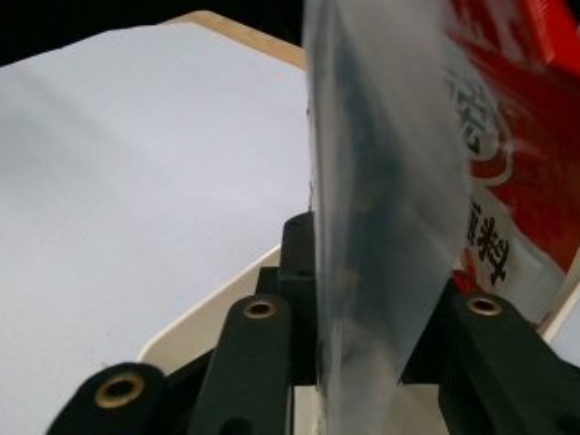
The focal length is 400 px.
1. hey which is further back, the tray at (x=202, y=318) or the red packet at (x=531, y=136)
The tray.
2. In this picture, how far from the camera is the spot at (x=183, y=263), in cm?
30.8 cm.
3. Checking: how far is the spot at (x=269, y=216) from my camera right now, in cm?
33.3 cm.
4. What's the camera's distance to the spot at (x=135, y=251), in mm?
319 mm.
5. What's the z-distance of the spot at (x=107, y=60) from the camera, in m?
0.554 m.
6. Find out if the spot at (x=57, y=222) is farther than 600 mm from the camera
No.
